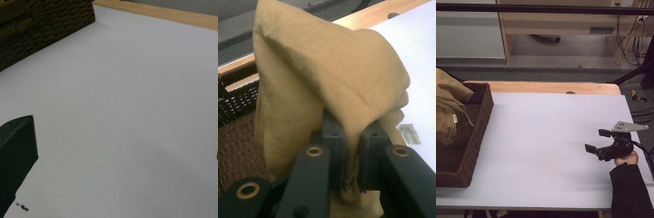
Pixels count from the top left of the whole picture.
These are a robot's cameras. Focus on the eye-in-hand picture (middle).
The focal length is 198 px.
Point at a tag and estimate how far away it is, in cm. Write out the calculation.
Location: (409, 134)
Opposite edges: (404, 125), (414, 144)
Size in the image = √((414 − 404)² + (144 − 125)²) = 21 px
Physical size ≈ 4.3 cm
Distance = focal length × physical size ÷ size in the image = 198 × 4.3 ÷ 21 = 40.5 cm
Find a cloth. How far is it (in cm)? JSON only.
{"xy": [324, 72], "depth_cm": 8.8}
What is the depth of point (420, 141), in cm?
39.6
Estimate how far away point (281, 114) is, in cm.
10.4
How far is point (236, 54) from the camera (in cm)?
131.3
